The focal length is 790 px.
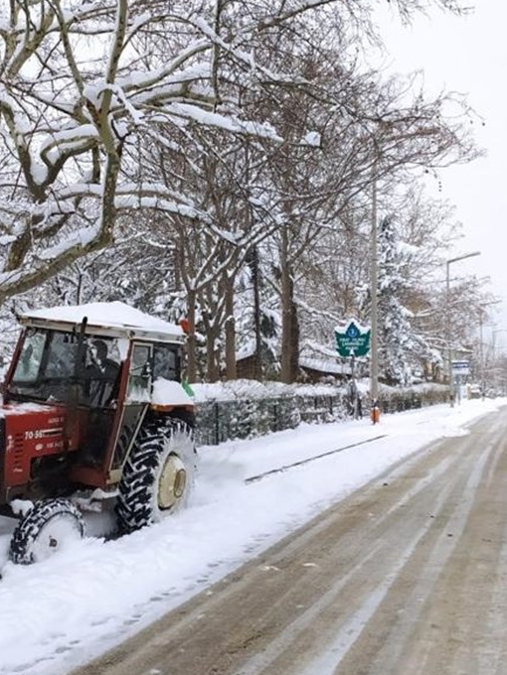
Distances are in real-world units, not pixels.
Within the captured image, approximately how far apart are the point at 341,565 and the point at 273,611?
155cm

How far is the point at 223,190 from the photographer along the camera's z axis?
54.6 feet

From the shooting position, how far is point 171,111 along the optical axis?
1155 centimetres

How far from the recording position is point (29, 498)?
24.4ft

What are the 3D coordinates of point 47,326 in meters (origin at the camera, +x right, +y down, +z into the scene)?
(-2.17, -0.12, 8.14)

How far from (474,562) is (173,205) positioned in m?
7.98

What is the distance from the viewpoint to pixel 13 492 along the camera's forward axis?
7119mm

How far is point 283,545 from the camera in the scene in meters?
8.01

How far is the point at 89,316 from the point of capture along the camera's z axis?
8.19 m

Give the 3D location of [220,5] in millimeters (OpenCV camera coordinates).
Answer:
(-432, -4215, 10096)

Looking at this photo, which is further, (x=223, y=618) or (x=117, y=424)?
(x=117, y=424)

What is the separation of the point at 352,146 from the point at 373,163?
212 cm

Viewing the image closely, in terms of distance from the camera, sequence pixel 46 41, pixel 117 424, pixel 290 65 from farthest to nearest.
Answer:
pixel 46 41 → pixel 290 65 → pixel 117 424

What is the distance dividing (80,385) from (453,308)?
4334 cm

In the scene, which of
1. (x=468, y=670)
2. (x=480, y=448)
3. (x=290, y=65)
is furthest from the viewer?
(x=480, y=448)

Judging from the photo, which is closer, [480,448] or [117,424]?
[117,424]

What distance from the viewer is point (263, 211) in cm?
1287

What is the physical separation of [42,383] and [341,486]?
5.90 m

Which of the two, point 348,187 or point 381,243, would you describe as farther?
point 381,243

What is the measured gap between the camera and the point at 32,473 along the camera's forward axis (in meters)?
7.21

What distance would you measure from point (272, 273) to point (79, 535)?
23.2 m

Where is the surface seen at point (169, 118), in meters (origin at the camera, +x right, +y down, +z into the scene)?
(-1.38, -3.56, 12.84)

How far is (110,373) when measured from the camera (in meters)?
8.03
